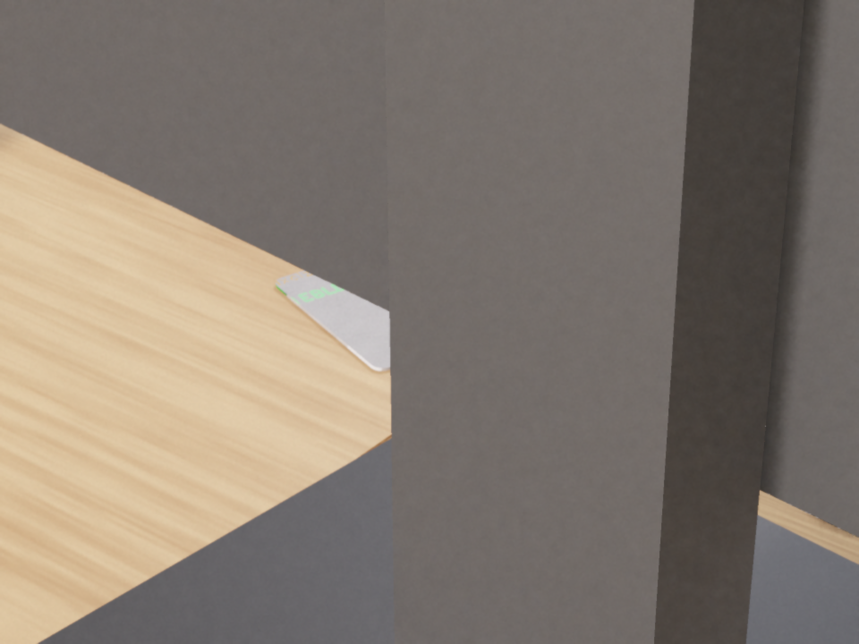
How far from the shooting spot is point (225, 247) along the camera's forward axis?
23.02 inches

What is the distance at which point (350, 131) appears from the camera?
36.8cm

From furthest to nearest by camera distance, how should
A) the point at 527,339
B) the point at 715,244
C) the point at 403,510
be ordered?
the point at 403,510, the point at 527,339, the point at 715,244

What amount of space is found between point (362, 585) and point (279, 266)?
0.156 m

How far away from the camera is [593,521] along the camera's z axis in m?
0.321

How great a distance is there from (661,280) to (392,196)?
0.170ft

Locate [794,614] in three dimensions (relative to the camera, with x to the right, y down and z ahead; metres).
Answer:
(0.073, 0.059, 0.430)

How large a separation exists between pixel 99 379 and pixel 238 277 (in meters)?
0.059

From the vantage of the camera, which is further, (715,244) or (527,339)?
(527,339)

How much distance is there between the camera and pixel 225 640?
1.389ft

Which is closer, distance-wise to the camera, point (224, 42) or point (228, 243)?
point (224, 42)

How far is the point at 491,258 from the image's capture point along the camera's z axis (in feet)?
1.033

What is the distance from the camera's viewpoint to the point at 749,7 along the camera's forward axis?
0.279 m

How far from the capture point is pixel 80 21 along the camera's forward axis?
413 mm

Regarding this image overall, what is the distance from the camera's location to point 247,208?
398mm

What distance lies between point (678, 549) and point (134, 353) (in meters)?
0.247

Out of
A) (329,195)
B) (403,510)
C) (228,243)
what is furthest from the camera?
(228,243)

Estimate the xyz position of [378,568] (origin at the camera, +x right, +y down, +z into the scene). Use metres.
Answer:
(-0.011, 0.051, 0.444)

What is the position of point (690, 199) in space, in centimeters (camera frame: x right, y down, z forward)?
(3.5, -1.6, 28.5)

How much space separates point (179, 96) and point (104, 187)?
0.728 ft

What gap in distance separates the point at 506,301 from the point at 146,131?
120mm

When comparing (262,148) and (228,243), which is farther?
(228,243)

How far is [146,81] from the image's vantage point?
405 mm
